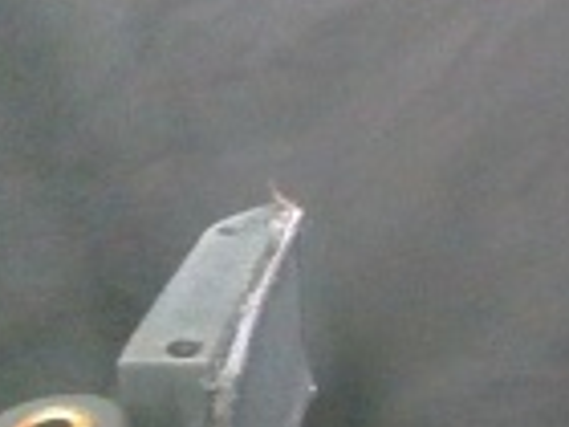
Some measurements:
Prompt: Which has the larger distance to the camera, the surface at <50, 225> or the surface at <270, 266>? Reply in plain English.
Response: Of the two, the surface at <50, 225> and the surface at <270, 266>, the farther is the surface at <50, 225>.

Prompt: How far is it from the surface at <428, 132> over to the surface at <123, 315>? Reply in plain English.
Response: Straight-line distance, the surface at <428, 132> to the surface at <123, 315>: 6.9 cm.

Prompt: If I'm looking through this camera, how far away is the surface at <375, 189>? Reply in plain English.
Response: The photo places the surface at <375, 189> at a depth of 17.4 cm.

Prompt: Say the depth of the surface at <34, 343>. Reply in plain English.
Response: Along the camera's viewing axis, the surface at <34, 343> is 15.4 cm out.

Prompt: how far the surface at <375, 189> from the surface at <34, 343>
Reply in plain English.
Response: The surface at <375, 189> and the surface at <34, 343> are 6.8 cm apart.

